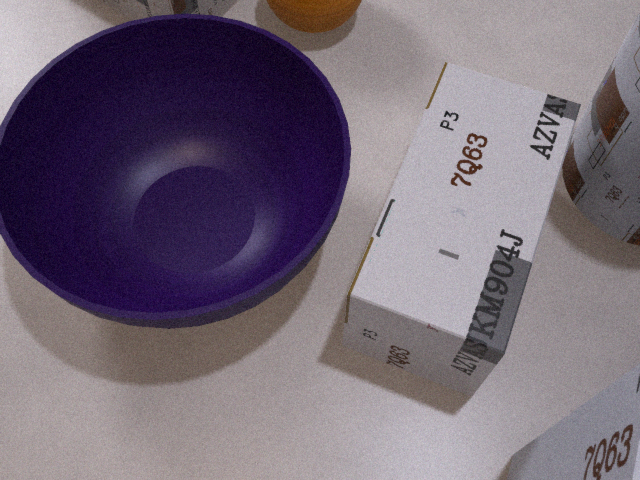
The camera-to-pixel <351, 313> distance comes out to 0.310m.
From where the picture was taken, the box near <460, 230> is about 0.305m away.
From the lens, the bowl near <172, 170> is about 0.395m away.
